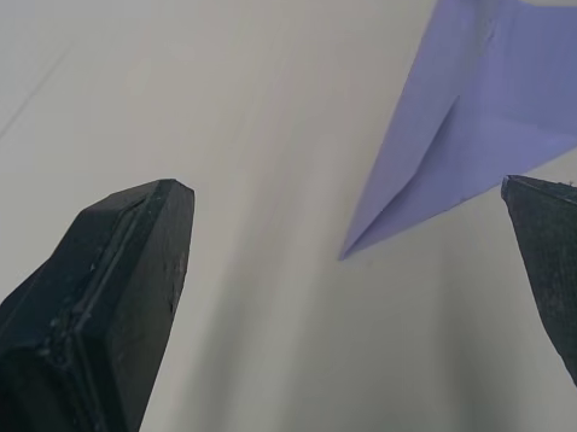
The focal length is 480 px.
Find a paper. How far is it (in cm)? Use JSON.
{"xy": [500, 98], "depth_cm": 20.8}
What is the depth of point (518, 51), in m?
0.219
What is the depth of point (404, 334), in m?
0.155
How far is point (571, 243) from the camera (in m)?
0.076
